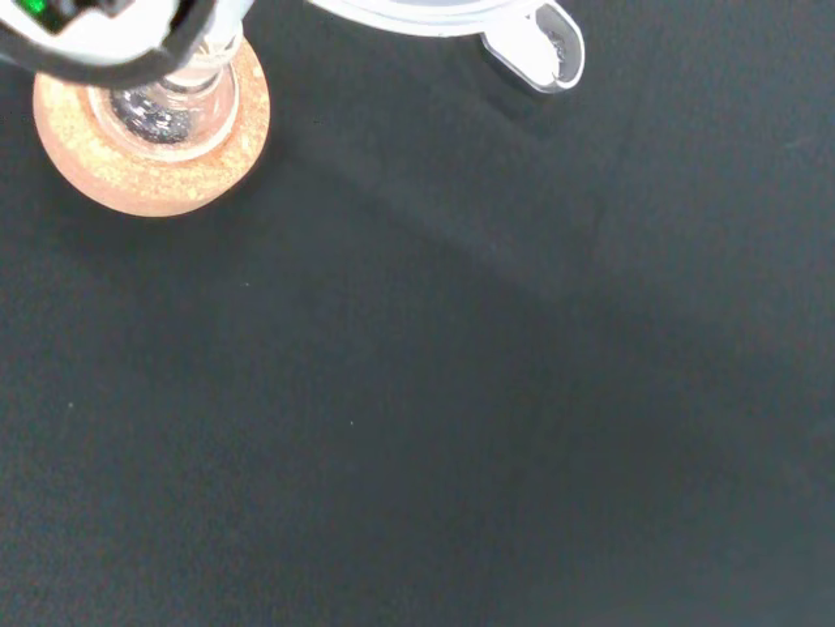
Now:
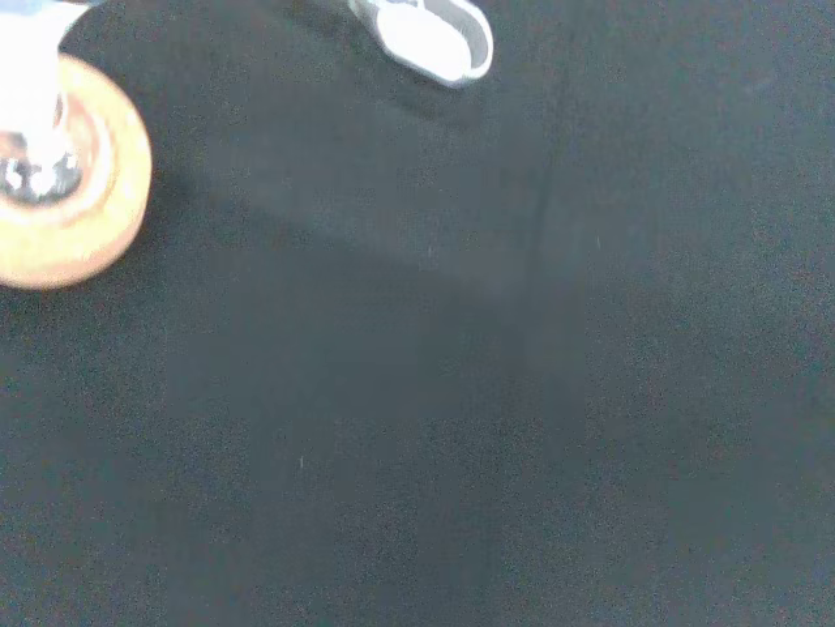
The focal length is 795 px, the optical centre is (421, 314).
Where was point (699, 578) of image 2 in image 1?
[676, 589]
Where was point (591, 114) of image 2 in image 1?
[653, 141]
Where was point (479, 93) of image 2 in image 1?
[561, 102]
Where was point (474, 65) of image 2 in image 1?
[563, 78]
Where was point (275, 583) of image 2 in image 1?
[312, 540]
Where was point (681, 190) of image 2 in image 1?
[718, 228]
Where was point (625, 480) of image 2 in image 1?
[628, 490]
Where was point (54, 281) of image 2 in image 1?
[154, 217]
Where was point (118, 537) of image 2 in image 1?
[176, 475]
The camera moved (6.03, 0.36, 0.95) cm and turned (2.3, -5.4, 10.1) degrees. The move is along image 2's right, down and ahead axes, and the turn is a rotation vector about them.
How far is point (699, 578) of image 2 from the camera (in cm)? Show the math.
Match in image 1: (676, 589)
Lens distortion: small
Corrected for the turn = (676, 589) rotated by (-2.3, 5.4, -10.1) degrees = (816, 578)
Parallax in x = 816 - 699 = 117 px
Pixels from centre = 816 - 421 = 395 px
Depth = (focal length * move right - pixels from centre * move ahead) / parallax = (795 * 6.03 - 395 * 0.95) / 117 = (4793.85 - 375.25) / 117 = 4418.6 / 117 = 37.8 cm
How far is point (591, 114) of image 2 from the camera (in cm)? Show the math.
Match in image 1: (653, 141)
Lens distortion: small
Corrected for the turn = (653, 141) rotated by (-2.3, 5.4, -10.1) degrees = (702, 124)
Parallax in x = 702 - 591 = 111 px
Pixels from centre = 702 - 421 = 281 px
Depth = (focal length * move right - pixels from centre * move ahead) / parallax = (795 * 6.03 - 281 * 0.95) / 111 = (4793.85 - 266.95) / 111 = 4526.9 / 111 = 40.8 cm
